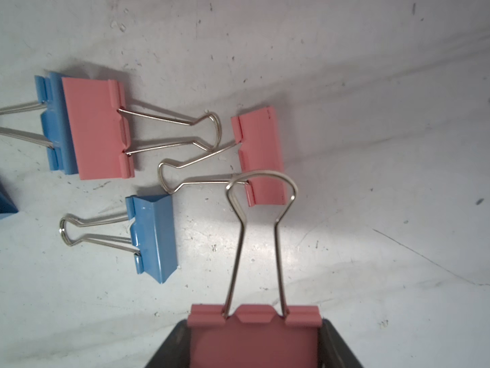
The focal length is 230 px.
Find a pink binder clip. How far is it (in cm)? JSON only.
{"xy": [94, 99], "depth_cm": 12.1}
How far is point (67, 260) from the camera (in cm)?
15.9
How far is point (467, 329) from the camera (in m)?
0.16
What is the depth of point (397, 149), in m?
0.14
